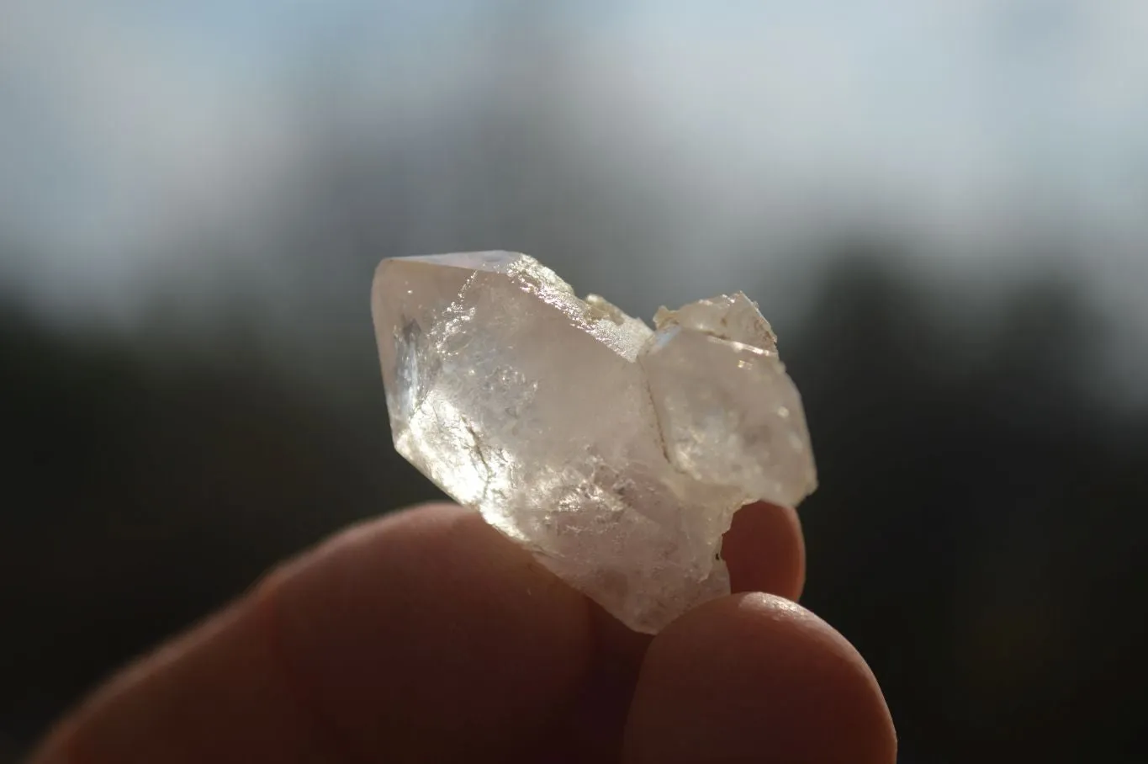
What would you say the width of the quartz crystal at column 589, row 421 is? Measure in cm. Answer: 1.8
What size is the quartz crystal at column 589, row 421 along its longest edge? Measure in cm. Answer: 3.0
